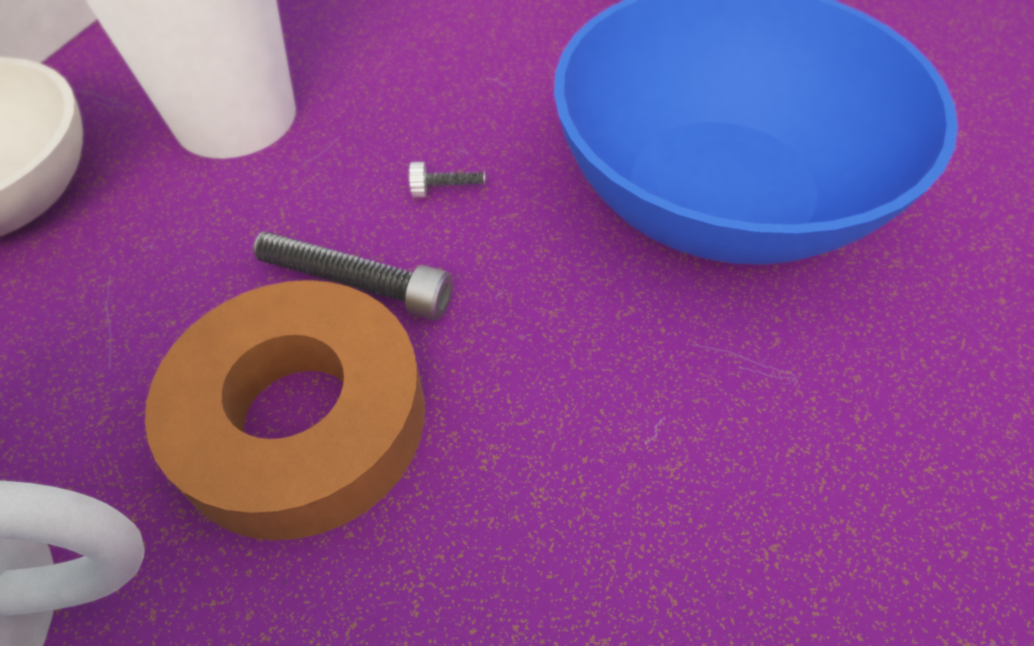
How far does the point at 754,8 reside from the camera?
0.264 m

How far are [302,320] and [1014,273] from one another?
0.728 ft

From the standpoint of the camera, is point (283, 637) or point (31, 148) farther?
point (31, 148)

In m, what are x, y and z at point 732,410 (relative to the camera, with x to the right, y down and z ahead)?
(0.061, 0.025, 0.213)

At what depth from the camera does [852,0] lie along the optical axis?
331mm

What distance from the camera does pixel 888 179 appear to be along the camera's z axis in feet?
0.768

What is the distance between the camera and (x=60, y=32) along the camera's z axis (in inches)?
12.48

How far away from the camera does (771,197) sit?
25.6 centimetres

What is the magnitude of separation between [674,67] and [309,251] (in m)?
0.147

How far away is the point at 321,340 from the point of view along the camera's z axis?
20.6 centimetres

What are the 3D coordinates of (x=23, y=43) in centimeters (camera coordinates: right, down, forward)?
(-20.0, -11.3, 30.3)

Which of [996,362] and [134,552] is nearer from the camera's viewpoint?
[134,552]

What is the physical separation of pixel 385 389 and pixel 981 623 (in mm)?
156

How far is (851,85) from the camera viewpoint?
257 millimetres

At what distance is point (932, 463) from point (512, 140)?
174mm

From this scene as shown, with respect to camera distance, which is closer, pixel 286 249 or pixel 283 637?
pixel 283 637

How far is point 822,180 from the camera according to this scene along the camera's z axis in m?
0.257
